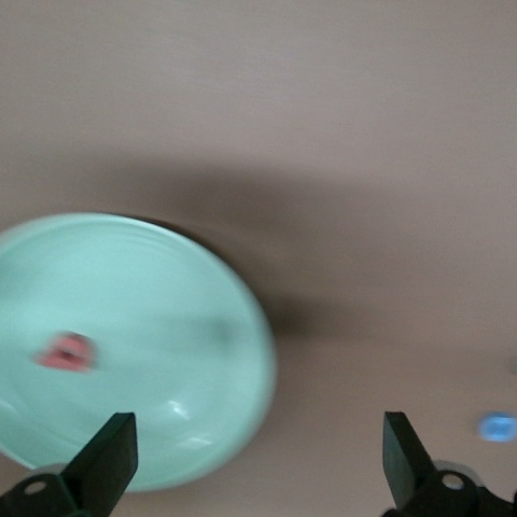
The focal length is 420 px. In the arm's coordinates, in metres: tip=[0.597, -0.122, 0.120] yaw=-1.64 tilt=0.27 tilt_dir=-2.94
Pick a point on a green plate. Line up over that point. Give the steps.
Green plate: pixel (82, 318)
Going straight down, the gripper lands at: (257, 290)
Error right in the image ~ -0.118 m
Error up in the image ~ -0.013 m
Image right, in the arm's axes = (cos(yaw), sin(yaw)) = (cos(-1.64), sin(-1.64)) = (-0.069, -0.998)
Image up, in the arm's axes = (-sin(yaw), cos(yaw)) = (0.998, -0.069)
Move = error right * image right + error up * image up = -0.118 * (-0.069, -0.998) + (-0.013) * (0.998, -0.069) = (-0.005, 0.119) m
Target = tip + move = (0.597, -0.122) + (-0.005, 0.119) = (0.592, -0.003) m
Distance to move = sqrt((-0.005)**2 + 0.119**2) = 0.119 m
Lined up before moving (within 0.02 m)? 0.119 >= 0.02, so no
